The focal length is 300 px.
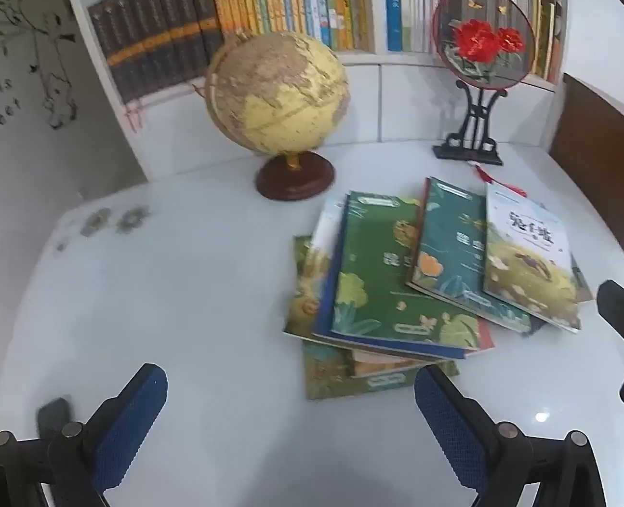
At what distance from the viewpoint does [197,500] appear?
203 mm

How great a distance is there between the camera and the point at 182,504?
0.20m

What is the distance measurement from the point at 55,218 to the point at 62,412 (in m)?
1.64

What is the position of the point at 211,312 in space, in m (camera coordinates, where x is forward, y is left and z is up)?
(0.351, 0.125, -0.072)

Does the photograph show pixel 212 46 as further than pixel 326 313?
Yes

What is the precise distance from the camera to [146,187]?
1.848ft

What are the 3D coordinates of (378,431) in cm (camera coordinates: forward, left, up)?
(24.7, -6.8, -17.1)

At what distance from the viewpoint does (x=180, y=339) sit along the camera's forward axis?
329mm

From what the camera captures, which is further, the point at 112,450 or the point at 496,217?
the point at 496,217

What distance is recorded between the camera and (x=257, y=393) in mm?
282

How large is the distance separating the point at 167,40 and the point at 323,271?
0.47m

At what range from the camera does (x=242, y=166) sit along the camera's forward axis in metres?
0.56

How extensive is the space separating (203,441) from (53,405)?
0.25 meters

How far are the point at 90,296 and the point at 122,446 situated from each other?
447 millimetres

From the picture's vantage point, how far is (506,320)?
0.933ft

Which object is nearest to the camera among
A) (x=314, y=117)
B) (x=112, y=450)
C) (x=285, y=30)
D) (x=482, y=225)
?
(x=112, y=450)

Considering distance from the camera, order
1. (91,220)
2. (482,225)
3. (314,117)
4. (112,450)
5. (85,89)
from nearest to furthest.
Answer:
(112,450) → (314,117) → (482,225) → (91,220) → (85,89)

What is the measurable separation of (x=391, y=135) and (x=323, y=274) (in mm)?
395

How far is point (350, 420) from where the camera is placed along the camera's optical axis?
0.26m

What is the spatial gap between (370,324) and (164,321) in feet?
0.85

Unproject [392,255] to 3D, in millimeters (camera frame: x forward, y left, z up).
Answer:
(351, -98, -1)

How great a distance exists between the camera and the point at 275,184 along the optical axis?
0.48m

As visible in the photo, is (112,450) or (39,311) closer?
(112,450)
